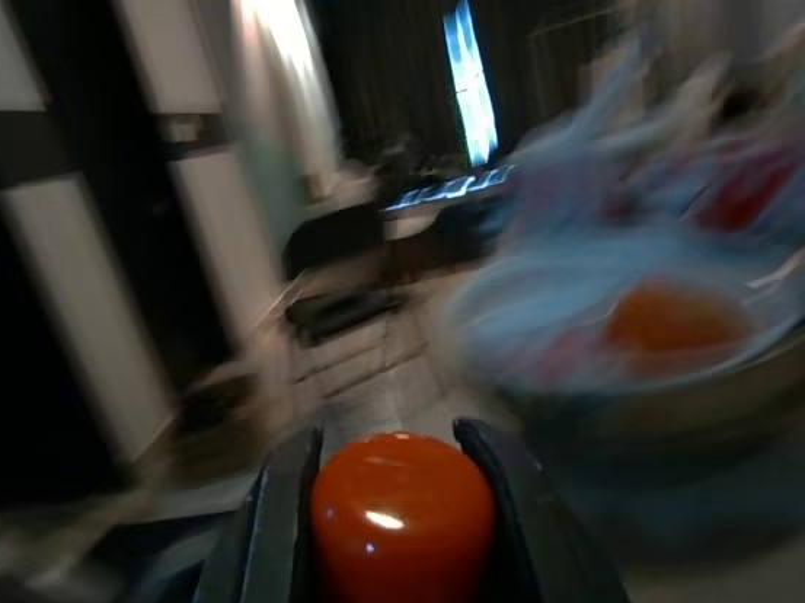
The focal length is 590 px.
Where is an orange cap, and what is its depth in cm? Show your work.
Pixel: (401, 551)
Opposite edges: (316, 565), (485, 565)
Apparent size = 485 − 316 = 169 px
True size ≈ 2.2 cm
Depth = focal length × true size ÷ apparent size = 590 × 2.2 ÷ 169 = 7.7 cm
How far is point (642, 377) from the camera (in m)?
0.229
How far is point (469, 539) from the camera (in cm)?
7.3
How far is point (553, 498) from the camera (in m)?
0.077
